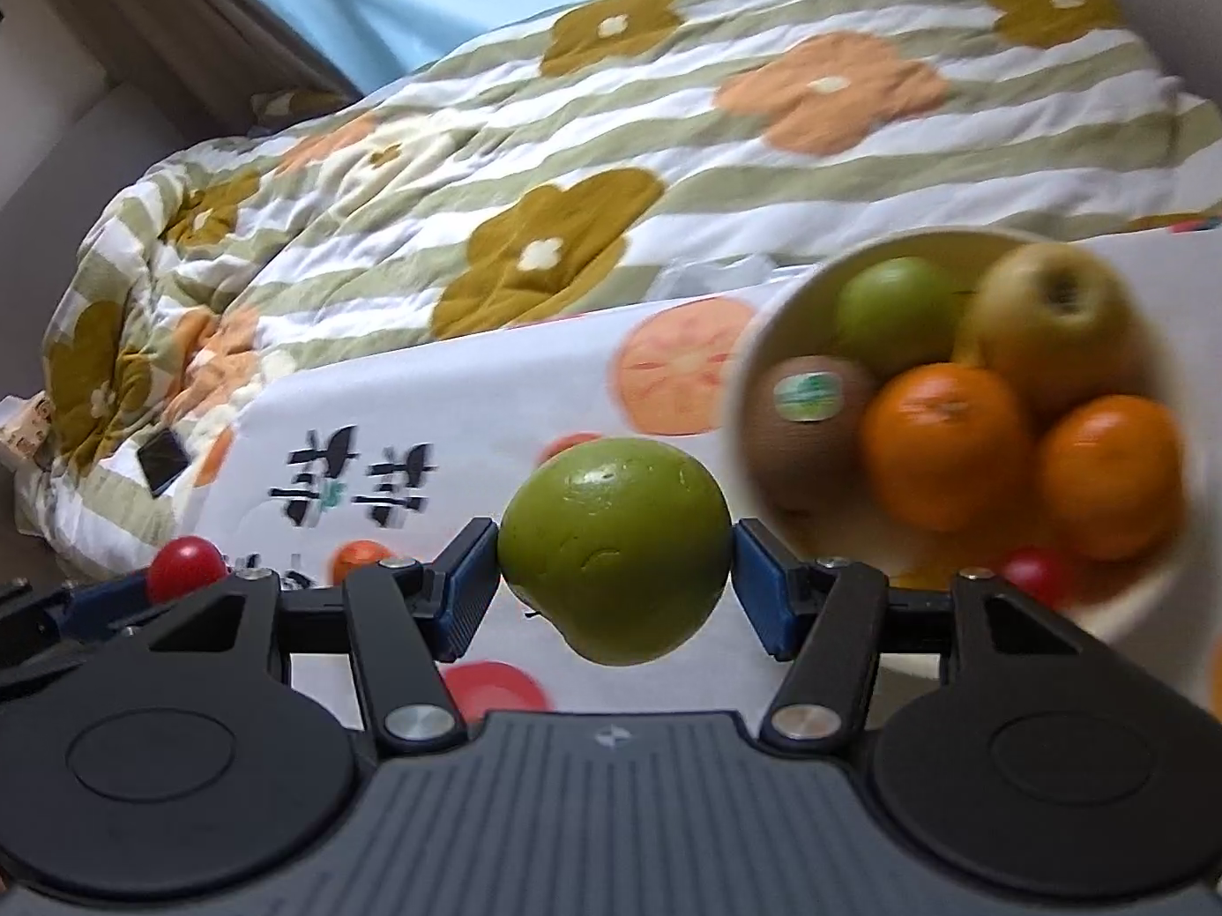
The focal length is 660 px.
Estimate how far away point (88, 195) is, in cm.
111.4
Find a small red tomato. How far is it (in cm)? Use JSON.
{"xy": [1038, 575], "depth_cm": 17.5}
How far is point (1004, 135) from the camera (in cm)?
57.9
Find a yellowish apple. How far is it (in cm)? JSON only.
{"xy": [1052, 320], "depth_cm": 19.4}
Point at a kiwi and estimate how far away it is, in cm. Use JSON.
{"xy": [804, 415], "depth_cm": 23.2}
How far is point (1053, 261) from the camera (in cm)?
20.1
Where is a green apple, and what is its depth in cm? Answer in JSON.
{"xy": [615, 549], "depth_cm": 11.8}
